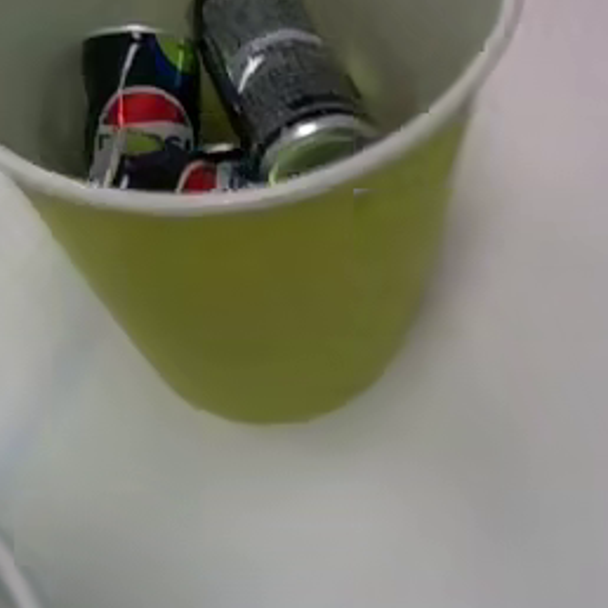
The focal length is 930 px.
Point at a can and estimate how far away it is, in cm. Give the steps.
Position in the image: (291, 100)
Opposite edges: (219, 93), (325, 40)
Size in pixels = √((325 - 219)² + (93 - 40)²) = 119 px
True size ≈ 4.9 cm
Depth = focal length × true size / size in pixels = 930 × 4.9 / 119 = 38.3 cm
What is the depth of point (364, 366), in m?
0.45
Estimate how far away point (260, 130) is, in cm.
36.8
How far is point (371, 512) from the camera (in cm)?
45.4
